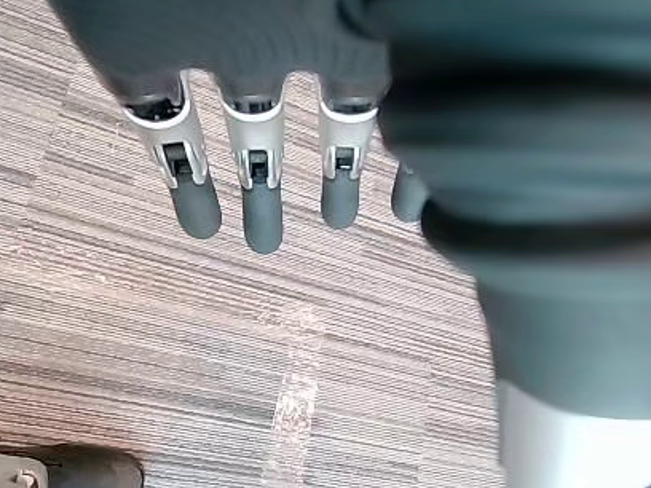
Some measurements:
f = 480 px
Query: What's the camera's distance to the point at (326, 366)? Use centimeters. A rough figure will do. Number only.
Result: 61
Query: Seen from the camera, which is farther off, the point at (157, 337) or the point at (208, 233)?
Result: point at (157, 337)
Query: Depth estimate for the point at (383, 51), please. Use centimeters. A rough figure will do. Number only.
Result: 8
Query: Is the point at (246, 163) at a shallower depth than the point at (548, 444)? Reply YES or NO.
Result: NO.
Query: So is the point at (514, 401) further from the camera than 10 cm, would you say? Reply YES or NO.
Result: NO.
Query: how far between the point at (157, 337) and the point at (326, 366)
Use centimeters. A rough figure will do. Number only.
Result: 21
